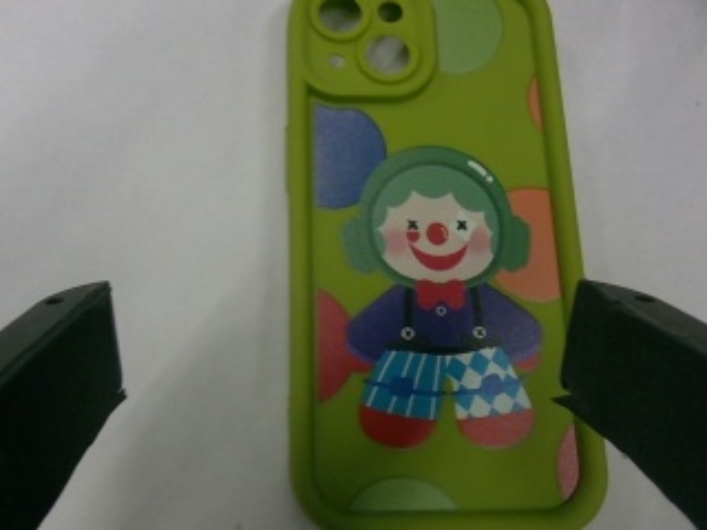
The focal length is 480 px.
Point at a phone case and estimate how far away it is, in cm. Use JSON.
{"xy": [438, 442], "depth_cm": 11.6}
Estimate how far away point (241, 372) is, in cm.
13.0
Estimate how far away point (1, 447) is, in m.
0.058
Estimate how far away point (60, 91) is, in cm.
14.5
